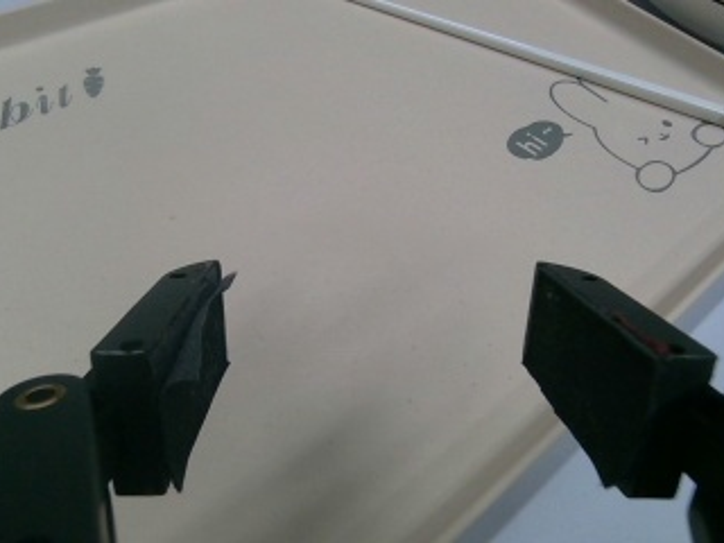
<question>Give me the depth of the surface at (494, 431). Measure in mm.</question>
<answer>~145 millimetres</answer>
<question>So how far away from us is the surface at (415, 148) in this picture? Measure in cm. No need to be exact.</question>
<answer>~21 centimetres</answer>
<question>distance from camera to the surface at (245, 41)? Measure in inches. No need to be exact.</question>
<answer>~9 inches</answer>
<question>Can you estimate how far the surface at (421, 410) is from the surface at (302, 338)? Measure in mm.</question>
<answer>~42 millimetres</answer>
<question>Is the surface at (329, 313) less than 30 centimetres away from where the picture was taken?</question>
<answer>yep</answer>
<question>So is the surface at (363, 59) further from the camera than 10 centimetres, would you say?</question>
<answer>yep</answer>
